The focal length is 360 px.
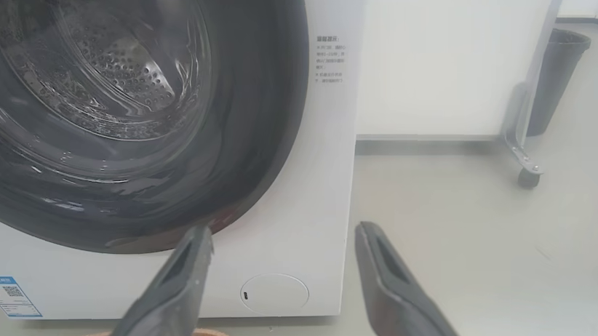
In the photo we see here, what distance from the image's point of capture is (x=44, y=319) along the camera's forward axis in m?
0.57

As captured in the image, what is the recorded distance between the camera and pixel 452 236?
0.77 m

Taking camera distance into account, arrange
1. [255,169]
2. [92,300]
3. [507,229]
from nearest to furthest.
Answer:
[255,169] < [92,300] < [507,229]

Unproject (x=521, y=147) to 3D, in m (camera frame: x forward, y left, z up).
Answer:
(0.985, -0.586, 0.053)

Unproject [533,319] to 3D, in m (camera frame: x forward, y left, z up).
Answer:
(0.590, -0.390, -0.252)

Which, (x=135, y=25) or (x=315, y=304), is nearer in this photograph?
(x=135, y=25)

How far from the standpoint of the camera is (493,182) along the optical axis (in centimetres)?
91.4

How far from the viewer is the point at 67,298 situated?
54.0cm

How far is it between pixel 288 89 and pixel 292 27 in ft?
0.17

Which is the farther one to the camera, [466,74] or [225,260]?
[466,74]

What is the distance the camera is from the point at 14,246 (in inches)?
18.36

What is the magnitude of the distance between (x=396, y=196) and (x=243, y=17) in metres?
0.69

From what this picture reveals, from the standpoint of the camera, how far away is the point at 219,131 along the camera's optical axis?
14.60 inches

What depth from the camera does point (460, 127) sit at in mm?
1023

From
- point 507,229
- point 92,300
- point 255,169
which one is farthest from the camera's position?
point 507,229

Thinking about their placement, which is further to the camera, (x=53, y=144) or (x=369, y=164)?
(x=369, y=164)

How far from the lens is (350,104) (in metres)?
0.38

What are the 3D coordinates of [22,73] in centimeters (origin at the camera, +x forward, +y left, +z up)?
(40.8, 32.3, 11.1)

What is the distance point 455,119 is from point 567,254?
0.44 metres

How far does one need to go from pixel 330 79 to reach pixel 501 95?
0.79 m

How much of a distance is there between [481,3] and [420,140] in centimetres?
38.6

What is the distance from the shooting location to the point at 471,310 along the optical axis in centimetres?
61.2

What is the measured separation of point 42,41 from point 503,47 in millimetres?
941
